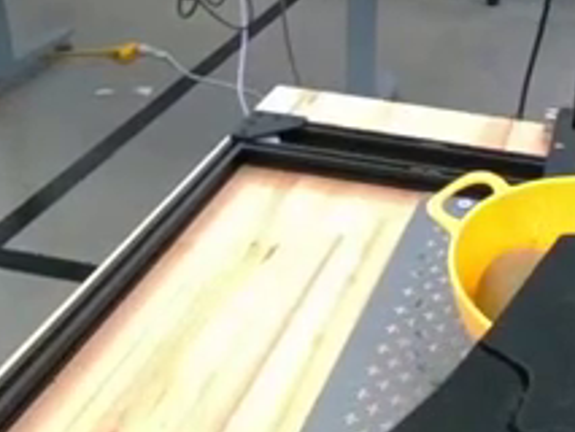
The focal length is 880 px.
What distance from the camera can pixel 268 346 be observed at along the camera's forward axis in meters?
0.685

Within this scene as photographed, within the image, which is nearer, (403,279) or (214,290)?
(403,279)

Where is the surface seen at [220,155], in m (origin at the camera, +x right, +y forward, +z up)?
(-0.061, 0.902, 0.061)

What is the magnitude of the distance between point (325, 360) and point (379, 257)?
0.432 feet

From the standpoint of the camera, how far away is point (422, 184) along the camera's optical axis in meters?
0.860

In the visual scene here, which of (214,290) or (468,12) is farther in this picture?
(468,12)

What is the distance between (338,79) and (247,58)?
0.364 metres

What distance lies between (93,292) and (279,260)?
0.146m

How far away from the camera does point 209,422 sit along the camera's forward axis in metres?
0.627

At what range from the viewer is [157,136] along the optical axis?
9.101 feet

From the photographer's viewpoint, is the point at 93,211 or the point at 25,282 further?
the point at 93,211

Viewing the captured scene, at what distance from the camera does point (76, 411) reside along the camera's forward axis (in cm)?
64.4

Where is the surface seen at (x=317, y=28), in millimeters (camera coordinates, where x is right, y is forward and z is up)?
(117, 3438, 729)

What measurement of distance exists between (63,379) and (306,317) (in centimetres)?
17.1

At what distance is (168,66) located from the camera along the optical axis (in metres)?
3.203

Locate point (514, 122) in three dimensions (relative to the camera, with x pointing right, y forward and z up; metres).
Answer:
(0.256, 0.972, 0.105)

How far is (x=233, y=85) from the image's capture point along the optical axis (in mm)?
3080

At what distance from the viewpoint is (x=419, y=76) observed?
3.084 m

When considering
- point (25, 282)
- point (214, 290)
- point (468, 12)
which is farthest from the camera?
point (468, 12)

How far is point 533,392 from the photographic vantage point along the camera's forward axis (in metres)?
0.066

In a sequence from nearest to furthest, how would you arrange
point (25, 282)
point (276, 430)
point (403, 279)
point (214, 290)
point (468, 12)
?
1. point (403, 279)
2. point (276, 430)
3. point (214, 290)
4. point (25, 282)
5. point (468, 12)

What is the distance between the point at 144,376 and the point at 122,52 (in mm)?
2725

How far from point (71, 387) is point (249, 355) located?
11.8 cm
